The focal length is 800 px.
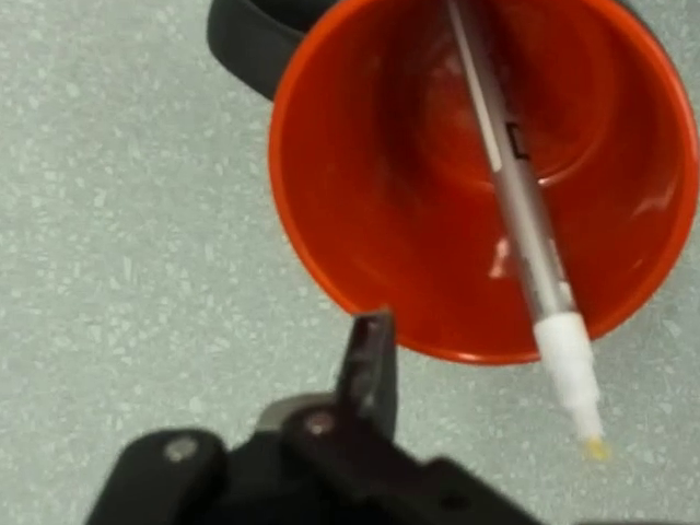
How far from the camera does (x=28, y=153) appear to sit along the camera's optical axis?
0.971 ft

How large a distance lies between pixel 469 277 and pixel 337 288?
1.48 inches

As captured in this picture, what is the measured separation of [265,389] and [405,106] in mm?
133

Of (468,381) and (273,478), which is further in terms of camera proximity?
(468,381)

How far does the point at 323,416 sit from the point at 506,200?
0.08 metres

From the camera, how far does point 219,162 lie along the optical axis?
0.904 feet

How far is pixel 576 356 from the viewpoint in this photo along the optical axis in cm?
15.9

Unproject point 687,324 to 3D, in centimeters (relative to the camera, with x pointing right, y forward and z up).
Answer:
(11.0, 25.2, -2.0)

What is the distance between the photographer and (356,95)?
0.663 ft

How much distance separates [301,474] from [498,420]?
0.19m

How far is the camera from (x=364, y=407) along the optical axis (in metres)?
0.13

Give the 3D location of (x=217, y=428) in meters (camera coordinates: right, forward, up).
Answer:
(-0.052, 0.327, -0.065)

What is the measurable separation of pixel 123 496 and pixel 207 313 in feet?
0.66

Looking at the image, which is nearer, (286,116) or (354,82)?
(286,116)

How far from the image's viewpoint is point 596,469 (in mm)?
286

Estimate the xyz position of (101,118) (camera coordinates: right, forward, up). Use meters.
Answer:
(-0.083, 0.281, 0.049)

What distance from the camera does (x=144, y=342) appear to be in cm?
31.9

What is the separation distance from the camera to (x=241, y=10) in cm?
18.1

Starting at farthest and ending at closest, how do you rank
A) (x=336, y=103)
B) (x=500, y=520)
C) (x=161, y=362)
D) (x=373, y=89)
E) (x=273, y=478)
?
(x=161, y=362)
(x=373, y=89)
(x=336, y=103)
(x=273, y=478)
(x=500, y=520)

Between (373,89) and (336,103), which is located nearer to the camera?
(336,103)

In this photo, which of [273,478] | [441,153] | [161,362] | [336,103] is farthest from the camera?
[161,362]

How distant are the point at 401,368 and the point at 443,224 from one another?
0.284 ft

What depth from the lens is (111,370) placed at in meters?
0.33
